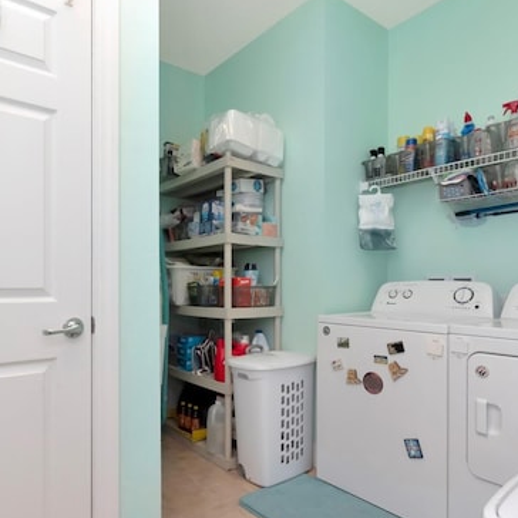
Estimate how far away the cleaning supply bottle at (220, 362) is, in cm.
239.3
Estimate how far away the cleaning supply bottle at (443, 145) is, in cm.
206.2
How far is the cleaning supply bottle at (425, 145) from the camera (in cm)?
216.8
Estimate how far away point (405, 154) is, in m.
2.250
